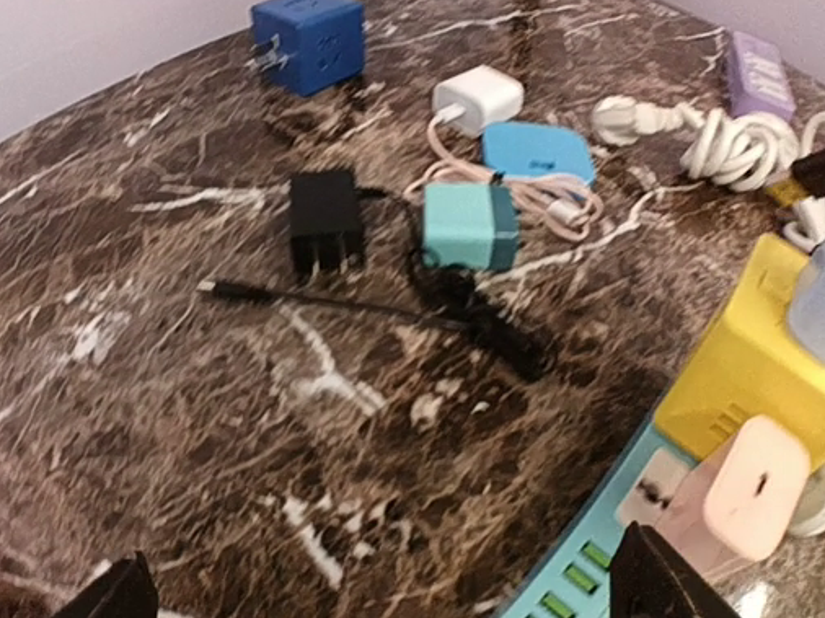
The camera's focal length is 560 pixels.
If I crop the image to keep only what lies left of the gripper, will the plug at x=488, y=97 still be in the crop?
No

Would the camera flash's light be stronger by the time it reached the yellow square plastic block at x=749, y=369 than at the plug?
Yes

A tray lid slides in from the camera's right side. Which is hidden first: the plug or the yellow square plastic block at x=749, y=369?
The yellow square plastic block

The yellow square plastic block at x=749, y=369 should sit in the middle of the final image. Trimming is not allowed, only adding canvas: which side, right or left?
Right

